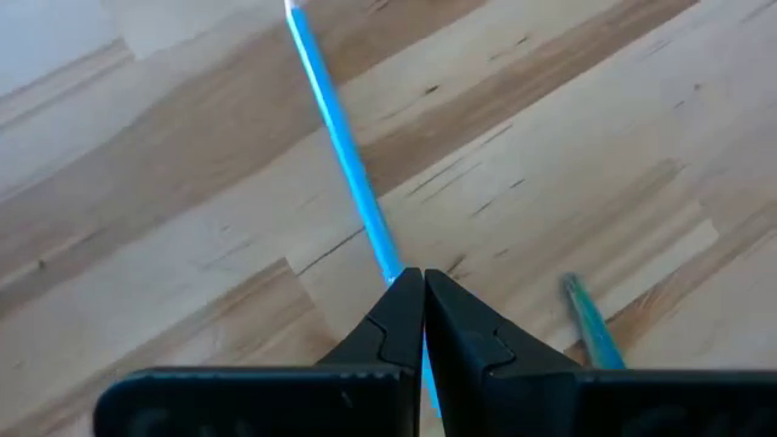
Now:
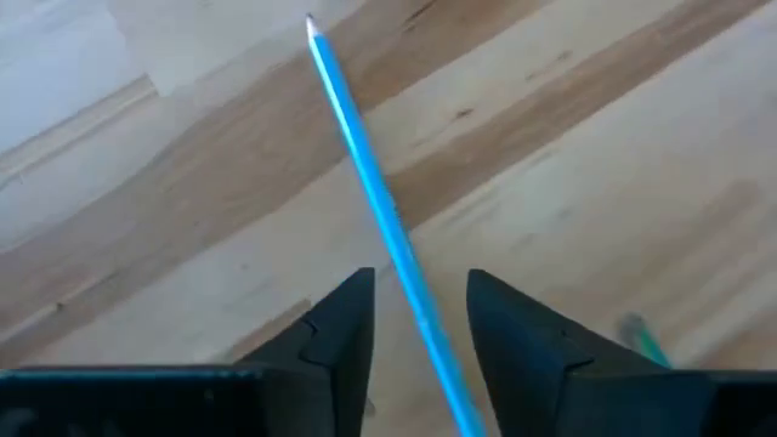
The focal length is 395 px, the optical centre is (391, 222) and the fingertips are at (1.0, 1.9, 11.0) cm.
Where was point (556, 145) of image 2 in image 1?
[512, 122]
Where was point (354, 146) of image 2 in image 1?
[329, 119]
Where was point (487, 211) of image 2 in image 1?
[450, 181]
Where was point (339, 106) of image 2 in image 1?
[315, 80]
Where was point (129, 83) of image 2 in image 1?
[105, 44]
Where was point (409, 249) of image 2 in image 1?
[379, 214]
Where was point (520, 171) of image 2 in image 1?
[479, 145]
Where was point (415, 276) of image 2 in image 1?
[384, 237]
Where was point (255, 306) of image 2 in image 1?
[236, 264]
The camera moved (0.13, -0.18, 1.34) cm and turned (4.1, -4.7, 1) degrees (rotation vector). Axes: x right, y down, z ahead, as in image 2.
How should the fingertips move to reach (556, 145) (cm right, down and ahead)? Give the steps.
Match in image 1: (512, 122)
Lens distortion: small, but the point shifts too little to triangulate reliably
Estimated depth ≈ 13.9 cm
Right of the camera = (x − centre x) × depth ÷ focal length = (556 − 391) × 13.9 ÷ 395 = 5.8 cm
Down from the camera = (y − centre y) × depth ÷ focal length = (145 − 222) × 13.9 ÷ 395 = -2.7 cm
Offset = (right, down, depth) − fingertips = (5.8, -2.7, 13.9) − (1.0, 1.9, 11.0) = (4.8, -4.6, 2.9) cm
Would the fingertips close on that exact spot? no
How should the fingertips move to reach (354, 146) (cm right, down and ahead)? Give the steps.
Match in image 1: (329, 119)
Lens distortion: small
Without the rotation = (329, 119) rotated by (-4.1, 4.7, -1) degrees = (361, 150)
Shift in x = 361 − 354 = 7 px, too small to triangulate
Estimated depth ≈ 13.8 cm
Right of the camera = (x − centre x) × depth ÷ focal length = (354 − 391) × 13.8 ÷ 395 = -1.3 cm
Down from the camera = (y − centre y) × depth ÷ focal length = (146 − 222) × 13.8 ÷ 395 = -2.7 cm
Offset = (right, down, depth) − fingertips = (-1.3, -2.7, 13.8) − (1.0, 1.9, 11.0) = (-2.3, -4.6, 2.8) cm
Would the fingertips close on that exact spot? no
